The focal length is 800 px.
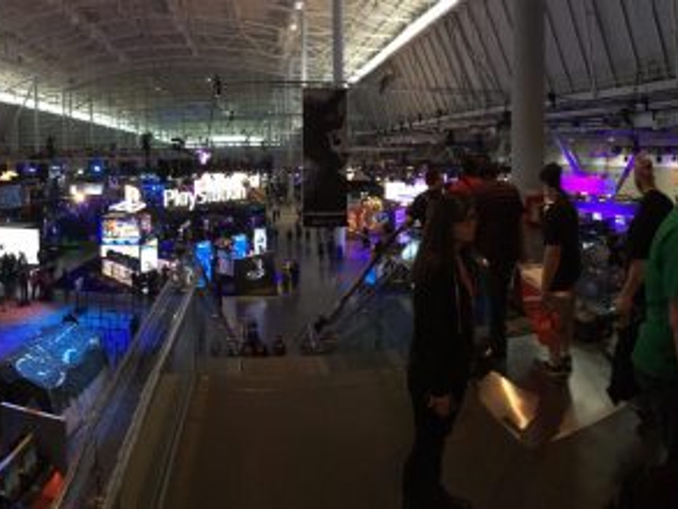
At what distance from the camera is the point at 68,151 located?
35.3m

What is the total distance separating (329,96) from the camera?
13.2m

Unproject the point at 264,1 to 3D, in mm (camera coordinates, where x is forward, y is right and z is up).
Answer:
(33632, -3130, 10619)

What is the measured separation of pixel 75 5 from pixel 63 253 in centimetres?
1075

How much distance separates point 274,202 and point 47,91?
681 inches

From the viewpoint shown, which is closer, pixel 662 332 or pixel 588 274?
pixel 662 332

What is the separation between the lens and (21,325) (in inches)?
848

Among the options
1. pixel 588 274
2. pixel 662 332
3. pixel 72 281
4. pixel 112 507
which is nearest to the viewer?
pixel 112 507

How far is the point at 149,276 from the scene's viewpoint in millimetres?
23432

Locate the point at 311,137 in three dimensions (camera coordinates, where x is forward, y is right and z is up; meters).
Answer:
(13.42, -0.48, 1.94)

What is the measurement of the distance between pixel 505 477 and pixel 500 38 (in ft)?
76.1

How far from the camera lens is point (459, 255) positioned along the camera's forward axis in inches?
135

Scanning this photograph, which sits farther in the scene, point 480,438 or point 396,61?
point 396,61

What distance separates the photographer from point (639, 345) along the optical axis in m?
3.13

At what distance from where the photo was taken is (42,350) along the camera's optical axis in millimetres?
14171

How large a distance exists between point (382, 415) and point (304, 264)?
25770 mm

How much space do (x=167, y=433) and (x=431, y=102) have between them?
32.2 meters

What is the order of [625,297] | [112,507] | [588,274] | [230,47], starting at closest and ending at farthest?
[112,507]
[625,297]
[588,274]
[230,47]

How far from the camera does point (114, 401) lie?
3561 millimetres

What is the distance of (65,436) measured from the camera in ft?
32.5

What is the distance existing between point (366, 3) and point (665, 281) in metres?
28.9

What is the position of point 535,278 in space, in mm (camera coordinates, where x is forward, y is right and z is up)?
(6924, 1584, -199)

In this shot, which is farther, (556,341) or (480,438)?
(556,341)
